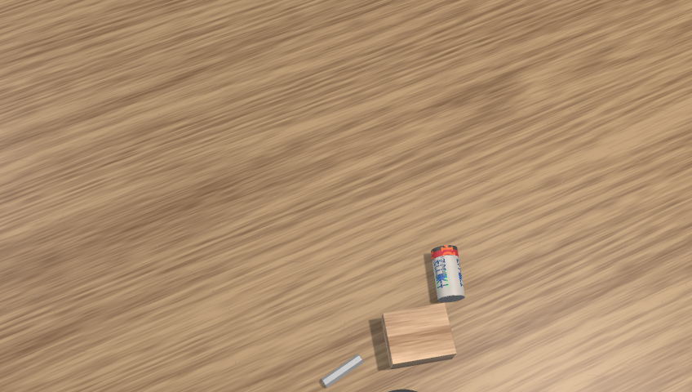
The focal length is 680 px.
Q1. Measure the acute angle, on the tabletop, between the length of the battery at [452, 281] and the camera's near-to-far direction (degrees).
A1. 7°

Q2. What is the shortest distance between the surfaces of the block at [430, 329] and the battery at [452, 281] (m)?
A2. 0.007m

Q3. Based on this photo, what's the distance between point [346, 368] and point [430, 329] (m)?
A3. 0.085m

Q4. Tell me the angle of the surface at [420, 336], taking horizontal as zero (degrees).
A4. 0°

